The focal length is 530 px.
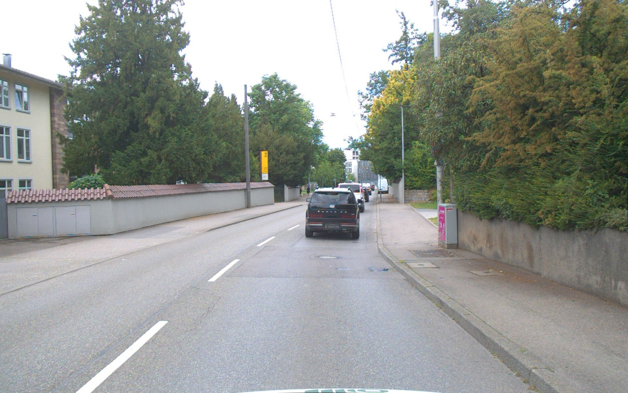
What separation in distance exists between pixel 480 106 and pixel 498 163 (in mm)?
1242

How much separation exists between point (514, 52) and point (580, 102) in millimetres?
1770

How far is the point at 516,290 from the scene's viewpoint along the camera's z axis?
784 centimetres

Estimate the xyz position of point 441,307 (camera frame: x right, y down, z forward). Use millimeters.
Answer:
(1706, 1522, 7387)

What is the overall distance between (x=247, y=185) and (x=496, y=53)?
112 ft

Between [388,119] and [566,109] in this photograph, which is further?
[388,119]

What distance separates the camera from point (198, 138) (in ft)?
99.7

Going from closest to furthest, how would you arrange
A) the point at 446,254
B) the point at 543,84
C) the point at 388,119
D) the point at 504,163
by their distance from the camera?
the point at 543,84 < the point at 504,163 < the point at 446,254 < the point at 388,119

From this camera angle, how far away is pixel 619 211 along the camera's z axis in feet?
21.9

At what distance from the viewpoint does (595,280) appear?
7167 millimetres

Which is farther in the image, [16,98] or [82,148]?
[16,98]

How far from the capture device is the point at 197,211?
30178 mm

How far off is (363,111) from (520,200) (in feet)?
154

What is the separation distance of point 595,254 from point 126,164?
2466 centimetres

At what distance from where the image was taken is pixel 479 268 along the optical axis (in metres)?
10.2

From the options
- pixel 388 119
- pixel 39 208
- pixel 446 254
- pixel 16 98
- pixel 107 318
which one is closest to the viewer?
pixel 107 318

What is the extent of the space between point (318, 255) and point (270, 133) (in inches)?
1903

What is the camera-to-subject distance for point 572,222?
24.9ft

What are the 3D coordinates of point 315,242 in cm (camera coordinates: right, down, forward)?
(-11, 151, 1695)

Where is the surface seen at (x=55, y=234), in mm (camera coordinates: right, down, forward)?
(-9692, 1437, 19430)

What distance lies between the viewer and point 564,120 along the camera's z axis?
8122 millimetres

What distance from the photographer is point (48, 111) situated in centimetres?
3575

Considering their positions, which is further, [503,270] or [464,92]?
[464,92]
